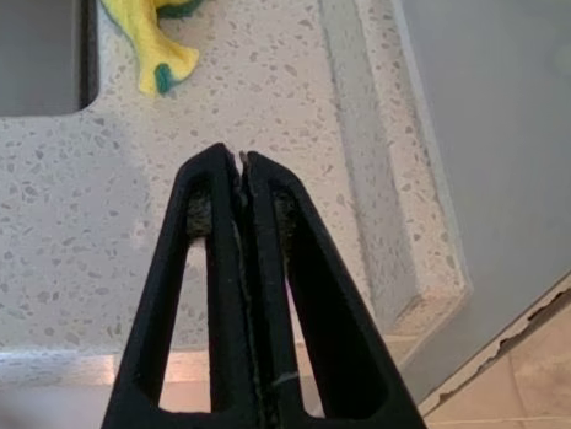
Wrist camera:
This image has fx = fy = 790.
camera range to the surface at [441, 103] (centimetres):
27.2
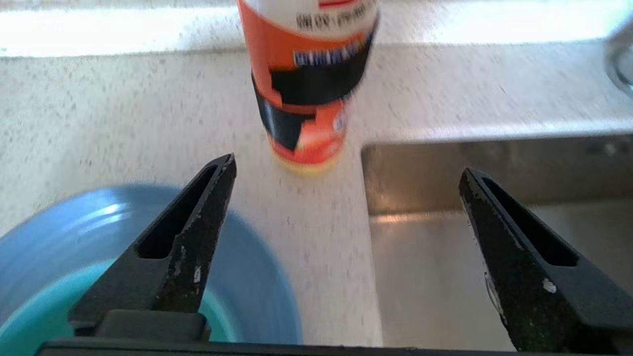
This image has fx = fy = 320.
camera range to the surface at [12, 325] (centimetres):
14.9
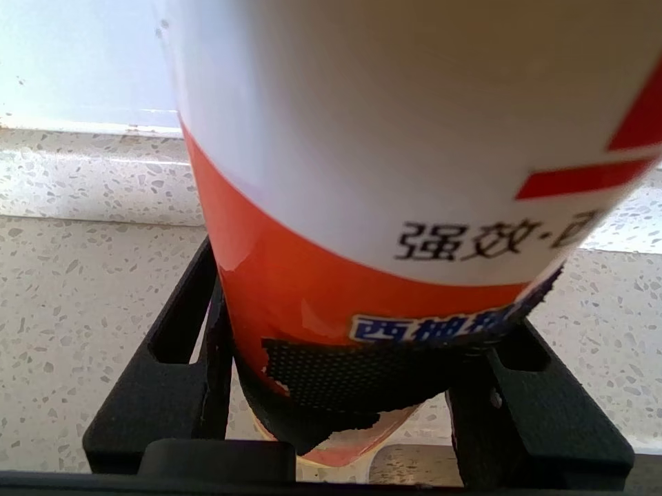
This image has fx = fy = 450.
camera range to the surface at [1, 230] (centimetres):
19.4
